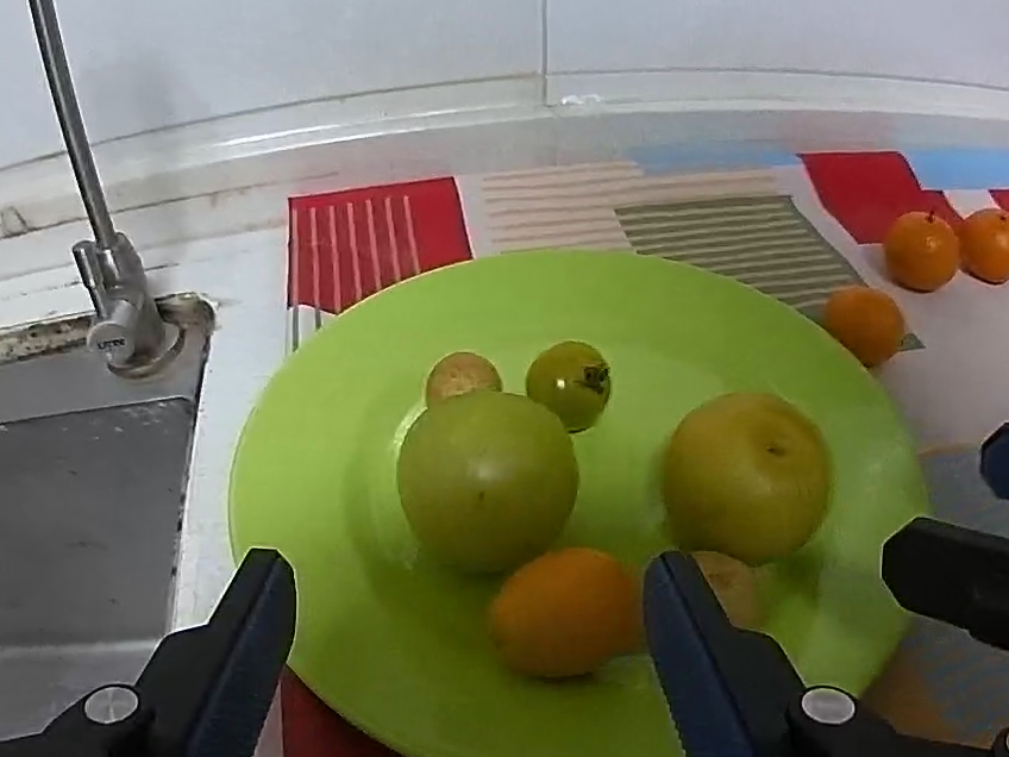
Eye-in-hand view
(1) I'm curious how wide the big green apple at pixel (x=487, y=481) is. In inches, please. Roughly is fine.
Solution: about 2 inches
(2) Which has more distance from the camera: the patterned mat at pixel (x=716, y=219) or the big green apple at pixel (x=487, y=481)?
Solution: the patterned mat
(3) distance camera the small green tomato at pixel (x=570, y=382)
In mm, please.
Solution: about 234 millimeters
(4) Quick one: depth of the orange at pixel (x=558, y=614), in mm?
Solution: about 166 millimeters
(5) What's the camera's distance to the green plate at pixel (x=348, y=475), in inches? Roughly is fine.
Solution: about 9 inches
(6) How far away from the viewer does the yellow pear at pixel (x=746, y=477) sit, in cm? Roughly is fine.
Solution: about 17 centimeters
